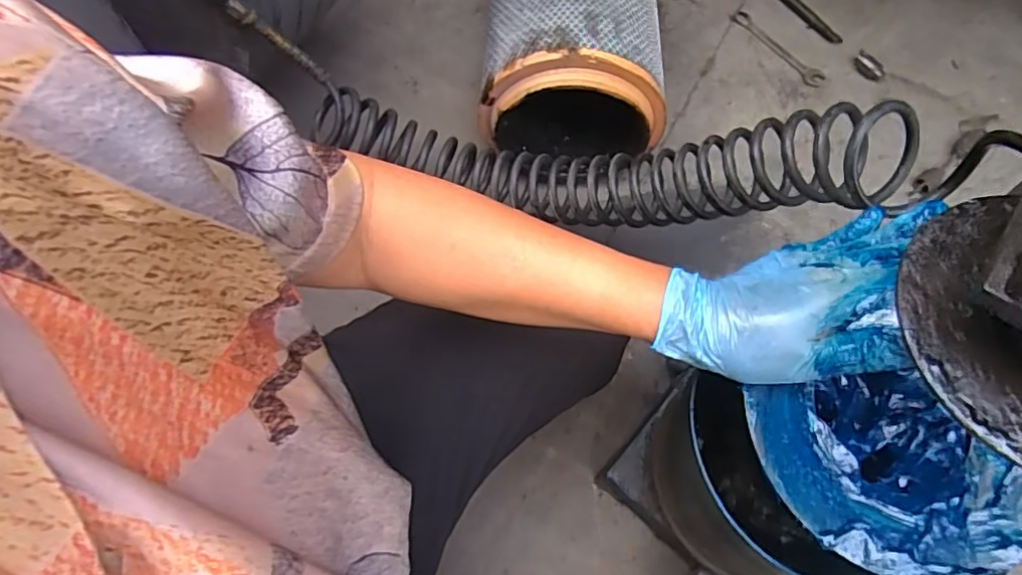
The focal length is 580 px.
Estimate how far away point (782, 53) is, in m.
1.126
